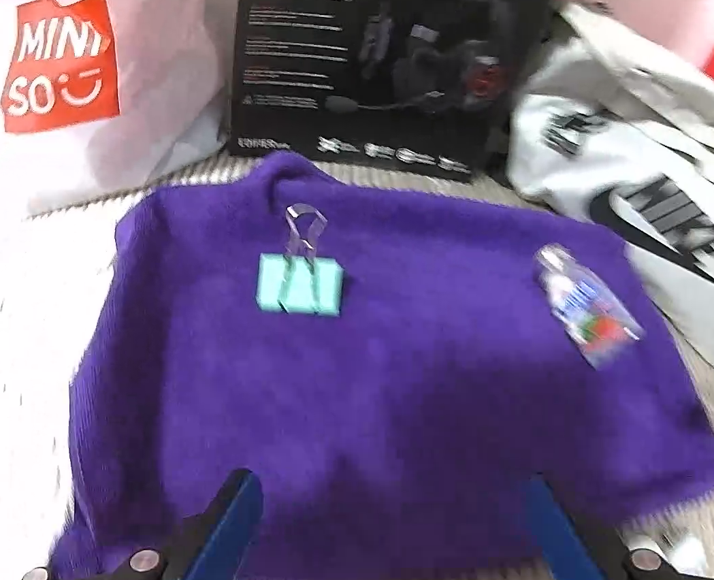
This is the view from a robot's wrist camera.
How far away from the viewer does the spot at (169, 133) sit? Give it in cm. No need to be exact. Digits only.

27

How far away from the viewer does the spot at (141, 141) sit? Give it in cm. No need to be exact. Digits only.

25

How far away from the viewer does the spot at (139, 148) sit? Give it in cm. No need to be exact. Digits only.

25

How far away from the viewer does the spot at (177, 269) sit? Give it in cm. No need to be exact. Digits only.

22

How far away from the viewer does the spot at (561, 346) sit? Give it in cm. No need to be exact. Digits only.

24

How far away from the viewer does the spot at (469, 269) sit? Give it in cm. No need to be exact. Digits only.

27

